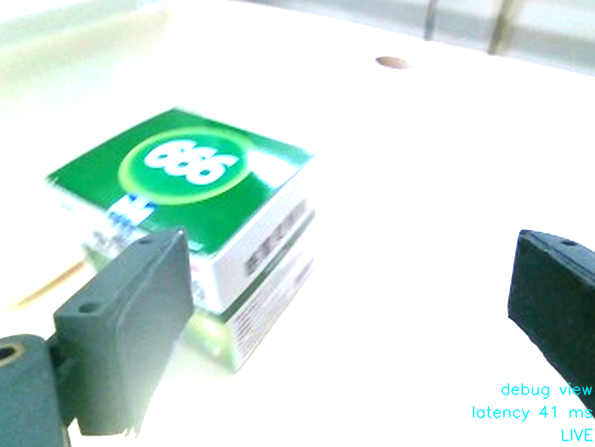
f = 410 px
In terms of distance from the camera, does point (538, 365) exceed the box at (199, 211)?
yes
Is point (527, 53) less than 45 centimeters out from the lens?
no
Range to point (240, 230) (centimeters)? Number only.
14.3
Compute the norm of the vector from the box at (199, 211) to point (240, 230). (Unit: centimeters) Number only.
1.8
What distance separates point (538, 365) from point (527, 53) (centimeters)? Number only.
115.5
